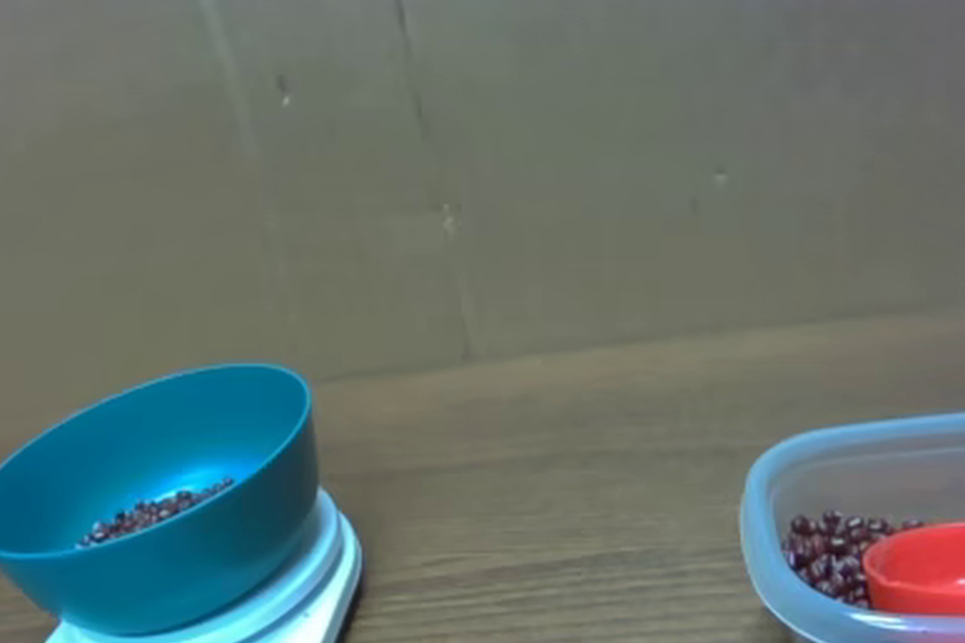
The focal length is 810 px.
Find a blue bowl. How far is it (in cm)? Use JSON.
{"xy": [208, 427], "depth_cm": 46.4}
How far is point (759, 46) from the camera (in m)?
0.50
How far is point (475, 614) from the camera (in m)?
0.39
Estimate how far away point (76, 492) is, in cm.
43.9
